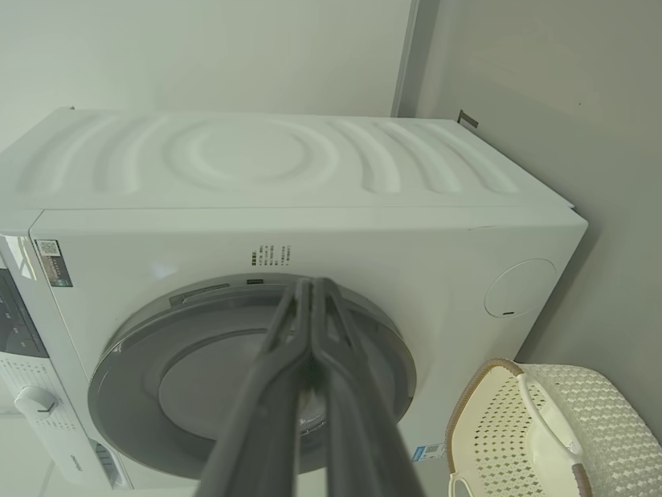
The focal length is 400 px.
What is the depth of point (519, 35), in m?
0.694
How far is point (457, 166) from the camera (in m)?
0.634
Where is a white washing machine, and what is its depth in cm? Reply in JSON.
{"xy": [125, 241], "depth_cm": 42.6}
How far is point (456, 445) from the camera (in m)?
0.661
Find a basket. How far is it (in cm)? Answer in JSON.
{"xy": [539, 472], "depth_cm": 63.9}
